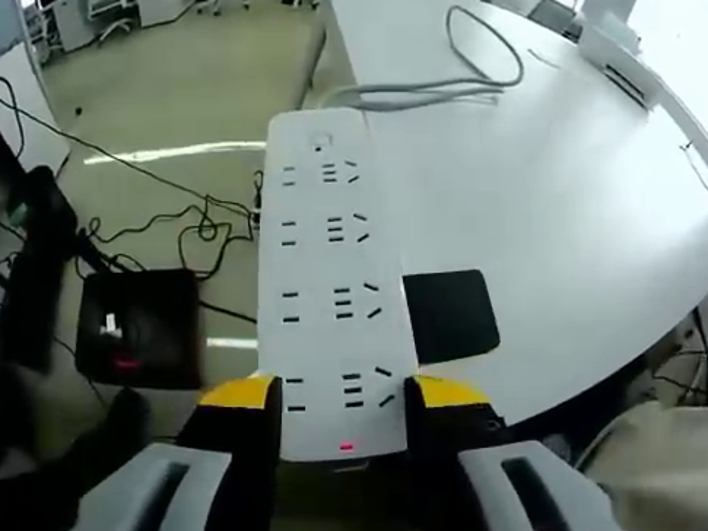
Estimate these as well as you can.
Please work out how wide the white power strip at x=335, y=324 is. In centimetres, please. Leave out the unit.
7.1

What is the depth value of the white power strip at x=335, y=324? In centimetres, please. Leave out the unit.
13.7

